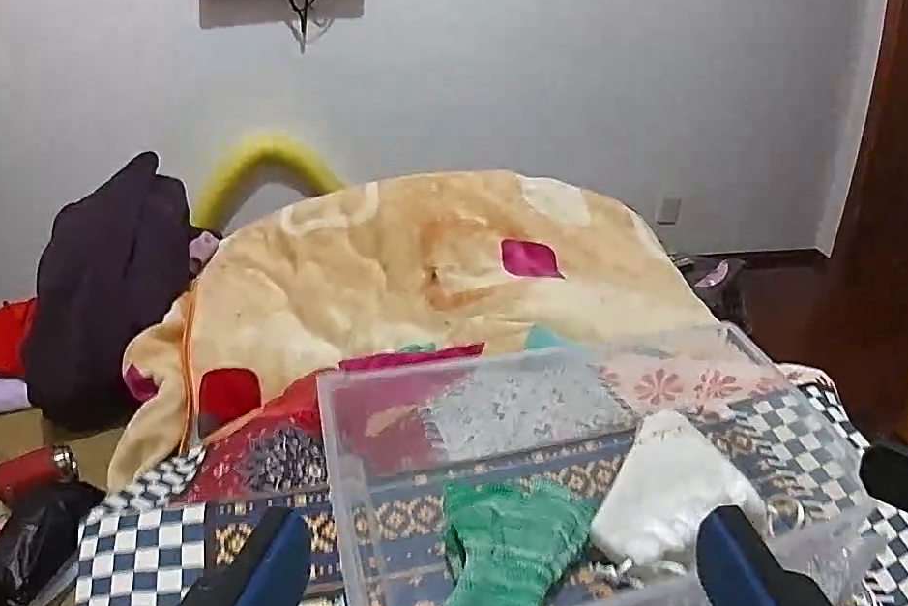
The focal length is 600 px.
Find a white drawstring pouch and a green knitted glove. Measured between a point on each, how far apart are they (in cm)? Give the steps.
White drawstring pouch: pixel (665, 505), depth: about 28.7 cm
Green knitted glove: pixel (512, 563), depth: about 26.8 cm
Offset across the image: about 8.1 cm
Depth offset = 28.7 - 26.8 = 1.9 cm
Straight-line distance = sqrt(offset across the image^2 + depth offset^2) = sqrt(8.1^2 + 1.9^2) = 8.3 cm
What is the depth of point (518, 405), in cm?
34.5
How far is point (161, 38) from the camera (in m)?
1.13
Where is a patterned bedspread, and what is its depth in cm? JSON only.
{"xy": [138, 566], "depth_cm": 27.1}
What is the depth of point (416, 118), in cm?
150.6
